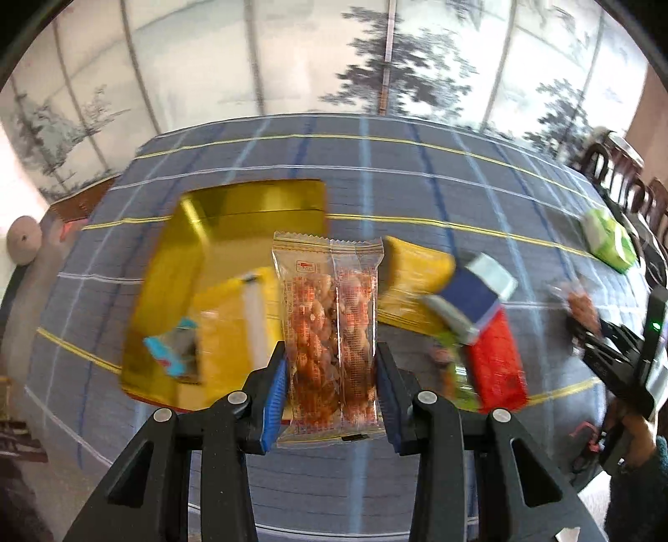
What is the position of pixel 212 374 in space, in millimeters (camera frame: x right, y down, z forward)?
(-80, 61, 151)

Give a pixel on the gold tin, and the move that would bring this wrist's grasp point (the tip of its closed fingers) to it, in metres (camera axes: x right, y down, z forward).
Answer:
(234,217), offset (-0.123, -0.118, 0.168)

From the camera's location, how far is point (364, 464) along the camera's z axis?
16.5 cm

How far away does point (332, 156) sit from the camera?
374mm

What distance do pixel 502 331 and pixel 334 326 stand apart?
7.84 inches

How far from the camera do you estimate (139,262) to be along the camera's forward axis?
0.267 metres

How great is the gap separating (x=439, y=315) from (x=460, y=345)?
35 mm

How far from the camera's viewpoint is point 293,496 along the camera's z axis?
0.149 m

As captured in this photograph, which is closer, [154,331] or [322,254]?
[322,254]

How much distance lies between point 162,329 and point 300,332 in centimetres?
20.2

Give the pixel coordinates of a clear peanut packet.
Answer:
(330, 334)

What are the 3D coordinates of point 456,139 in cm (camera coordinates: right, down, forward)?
(26.4, -30.9, 43.9)

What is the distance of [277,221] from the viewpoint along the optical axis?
0.295 metres

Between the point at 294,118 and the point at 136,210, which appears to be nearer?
the point at 136,210

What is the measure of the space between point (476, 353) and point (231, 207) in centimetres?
31.0

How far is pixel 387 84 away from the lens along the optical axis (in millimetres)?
727

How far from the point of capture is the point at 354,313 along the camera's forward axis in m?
0.106

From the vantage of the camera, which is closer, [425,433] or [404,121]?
[425,433]

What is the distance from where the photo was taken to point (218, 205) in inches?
11.13
